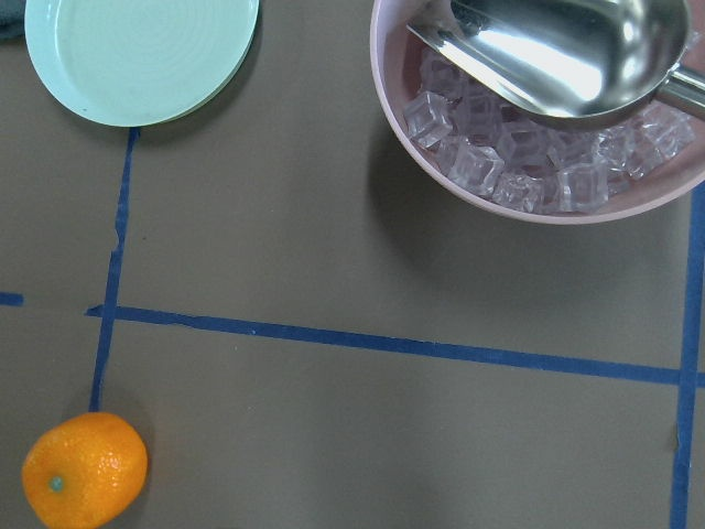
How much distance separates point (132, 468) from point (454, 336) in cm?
23.2

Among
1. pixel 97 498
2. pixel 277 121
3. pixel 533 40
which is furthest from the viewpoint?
pixel 277 121

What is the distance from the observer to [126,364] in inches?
14.82

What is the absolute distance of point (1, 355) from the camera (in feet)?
1.28

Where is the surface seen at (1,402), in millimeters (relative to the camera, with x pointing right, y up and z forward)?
(-269, -107, 388)

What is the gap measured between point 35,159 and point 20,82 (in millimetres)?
66

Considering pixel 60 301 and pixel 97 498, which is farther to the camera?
pixel 60 301

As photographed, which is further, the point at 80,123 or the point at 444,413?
the point at 80,123

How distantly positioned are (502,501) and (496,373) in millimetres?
84

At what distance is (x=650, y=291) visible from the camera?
1.091 feet

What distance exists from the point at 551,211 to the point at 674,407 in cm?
15.6

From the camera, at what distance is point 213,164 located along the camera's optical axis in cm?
37.9

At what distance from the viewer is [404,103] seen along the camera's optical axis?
314 mm

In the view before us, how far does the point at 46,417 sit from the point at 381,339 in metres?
0.26

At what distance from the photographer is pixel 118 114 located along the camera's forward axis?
1.255ft

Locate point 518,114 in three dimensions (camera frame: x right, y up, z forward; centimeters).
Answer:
(9.7, 8.8, 30.1)

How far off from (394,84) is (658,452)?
0.28 meters

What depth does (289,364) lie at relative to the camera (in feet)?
1.18

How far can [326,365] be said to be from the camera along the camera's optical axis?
14.04 inches

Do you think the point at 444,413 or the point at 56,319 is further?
the point at 56,319

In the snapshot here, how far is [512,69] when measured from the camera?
276mm

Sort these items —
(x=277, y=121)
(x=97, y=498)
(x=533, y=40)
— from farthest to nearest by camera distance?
(x=277, y=121), (x=97, y=498), (x=533, y=40)

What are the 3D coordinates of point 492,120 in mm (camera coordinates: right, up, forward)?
(83, 85, 303)
